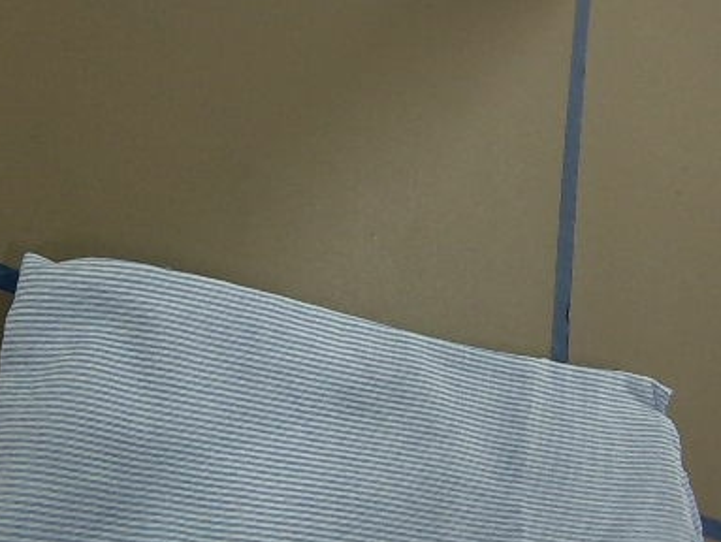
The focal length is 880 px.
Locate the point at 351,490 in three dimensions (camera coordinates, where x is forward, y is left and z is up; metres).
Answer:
(0.356, 0.004, -0.089)

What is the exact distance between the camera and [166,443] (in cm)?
32.6

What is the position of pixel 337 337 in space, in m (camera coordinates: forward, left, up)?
(0.377, 0.010, -0.029)

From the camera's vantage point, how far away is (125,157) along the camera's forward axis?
36.9 centimetres

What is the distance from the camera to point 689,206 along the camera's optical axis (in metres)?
0.522

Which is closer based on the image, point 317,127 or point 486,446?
point 486,446

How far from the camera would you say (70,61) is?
0.372 meters

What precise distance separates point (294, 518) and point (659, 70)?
370 mm

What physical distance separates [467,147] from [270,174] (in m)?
0.116

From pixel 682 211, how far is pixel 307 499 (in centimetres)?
29.3

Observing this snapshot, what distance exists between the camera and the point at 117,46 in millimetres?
386

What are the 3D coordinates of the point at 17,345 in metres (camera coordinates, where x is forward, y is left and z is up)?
(0.314, 0.127, -0.028)

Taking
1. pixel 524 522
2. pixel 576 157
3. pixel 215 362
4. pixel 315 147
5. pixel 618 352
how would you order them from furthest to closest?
1. pixel 576 157
2. pixel 618 352
3. pixel 315 147
4. pixel 524 522
5. pixel 215 362

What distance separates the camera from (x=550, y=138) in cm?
49.1

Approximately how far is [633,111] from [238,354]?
11.93 inches

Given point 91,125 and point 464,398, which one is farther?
point 464,398

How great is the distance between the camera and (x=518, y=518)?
0.387 metres

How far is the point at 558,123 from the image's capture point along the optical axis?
19.62 inches

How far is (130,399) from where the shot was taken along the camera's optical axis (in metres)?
0.324

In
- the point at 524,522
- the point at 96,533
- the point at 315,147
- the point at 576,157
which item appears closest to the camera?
the point at 96,533

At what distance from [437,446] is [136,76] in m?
0.211

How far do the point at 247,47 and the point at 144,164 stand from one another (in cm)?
8.7
